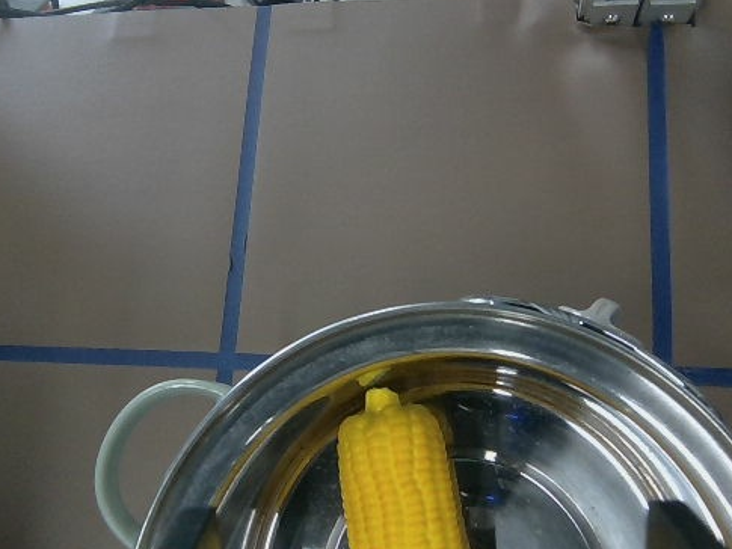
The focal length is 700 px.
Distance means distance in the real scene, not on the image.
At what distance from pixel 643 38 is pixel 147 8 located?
1.109 ft

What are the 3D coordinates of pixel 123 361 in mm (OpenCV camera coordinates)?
(-144, 51, 418)

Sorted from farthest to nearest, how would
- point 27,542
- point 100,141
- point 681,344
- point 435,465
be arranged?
point 100,141 > point 27,542 > point 681,344 > point 435,465

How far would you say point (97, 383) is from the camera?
0.42 m

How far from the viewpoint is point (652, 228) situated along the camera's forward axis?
0.38 metres

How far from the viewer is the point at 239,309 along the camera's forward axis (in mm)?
413

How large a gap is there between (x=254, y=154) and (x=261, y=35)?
0.08 m

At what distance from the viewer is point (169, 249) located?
1.409 ft

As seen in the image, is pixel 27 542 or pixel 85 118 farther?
pixel 85 118

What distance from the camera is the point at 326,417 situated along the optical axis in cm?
27.8

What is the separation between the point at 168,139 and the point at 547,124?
235 millimetres

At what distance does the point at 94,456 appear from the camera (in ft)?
1.34

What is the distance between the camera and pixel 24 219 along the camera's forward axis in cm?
45.1

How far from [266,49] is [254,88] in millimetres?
28

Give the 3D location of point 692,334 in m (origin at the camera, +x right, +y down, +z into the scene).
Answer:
(0.172, 0.032, 0.368)

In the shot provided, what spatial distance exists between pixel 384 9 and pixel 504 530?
31.4cm

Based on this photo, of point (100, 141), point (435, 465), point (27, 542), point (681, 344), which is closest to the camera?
point (435, 465)

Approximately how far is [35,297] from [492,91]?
0.31 meters

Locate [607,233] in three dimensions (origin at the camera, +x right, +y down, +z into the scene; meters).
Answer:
(0.134, -0.023, 0.388)

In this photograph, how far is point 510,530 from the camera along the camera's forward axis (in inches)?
12.38

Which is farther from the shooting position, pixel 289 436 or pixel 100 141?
pixel 100 141

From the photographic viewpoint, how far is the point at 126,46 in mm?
468

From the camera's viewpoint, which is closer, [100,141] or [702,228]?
[702,228]
